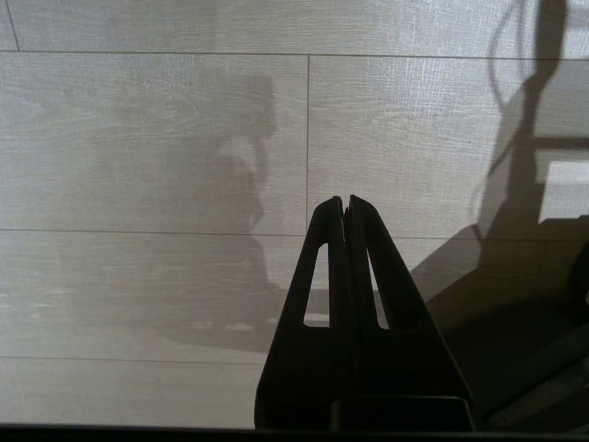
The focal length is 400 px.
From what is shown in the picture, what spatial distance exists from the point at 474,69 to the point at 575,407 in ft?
0.993

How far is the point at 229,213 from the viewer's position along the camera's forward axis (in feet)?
1.521

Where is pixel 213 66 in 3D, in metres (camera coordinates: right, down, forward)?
(-0.079, -0.153, 0.401)

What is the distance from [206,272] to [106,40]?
10.62 inches

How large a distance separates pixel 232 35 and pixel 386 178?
8.37 inches

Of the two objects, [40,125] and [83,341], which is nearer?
[40,125]

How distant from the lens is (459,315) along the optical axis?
19.65 inches

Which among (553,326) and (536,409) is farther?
(553,326)

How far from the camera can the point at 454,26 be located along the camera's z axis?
372 millimetres

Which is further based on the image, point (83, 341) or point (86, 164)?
point (83, 341)

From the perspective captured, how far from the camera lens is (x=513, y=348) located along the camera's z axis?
0.417 metres

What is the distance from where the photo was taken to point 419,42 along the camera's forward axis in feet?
1.246

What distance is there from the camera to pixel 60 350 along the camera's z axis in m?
0.567

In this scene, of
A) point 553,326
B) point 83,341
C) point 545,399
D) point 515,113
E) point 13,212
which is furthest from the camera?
point 83,341

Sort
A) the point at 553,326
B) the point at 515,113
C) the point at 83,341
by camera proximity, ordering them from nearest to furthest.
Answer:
1. the point at 515,113
2. the point at 553,326
3. the point at 83,341

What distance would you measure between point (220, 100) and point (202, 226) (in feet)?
0.473

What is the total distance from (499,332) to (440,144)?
9.03 inches

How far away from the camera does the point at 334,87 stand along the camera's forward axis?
0.401 m

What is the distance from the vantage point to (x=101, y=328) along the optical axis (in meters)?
0.545

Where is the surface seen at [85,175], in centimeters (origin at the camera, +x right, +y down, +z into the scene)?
(-23.3, -5.1, 45.8)

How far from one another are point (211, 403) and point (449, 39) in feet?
1.831

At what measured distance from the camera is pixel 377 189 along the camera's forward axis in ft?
1.449

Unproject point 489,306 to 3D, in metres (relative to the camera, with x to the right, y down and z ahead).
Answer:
(0.246, 0.107, 0.491)
